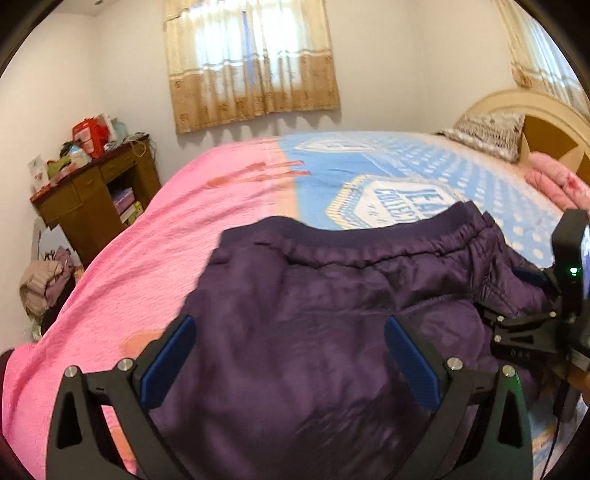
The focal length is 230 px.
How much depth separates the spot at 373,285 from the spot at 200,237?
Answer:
137 mm
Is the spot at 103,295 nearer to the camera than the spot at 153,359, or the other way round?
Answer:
the spot at 153,359
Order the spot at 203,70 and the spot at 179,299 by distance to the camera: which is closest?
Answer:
the spot at 179,299
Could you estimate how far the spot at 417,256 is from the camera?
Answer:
220 mm
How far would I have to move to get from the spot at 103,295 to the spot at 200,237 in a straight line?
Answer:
186 mm
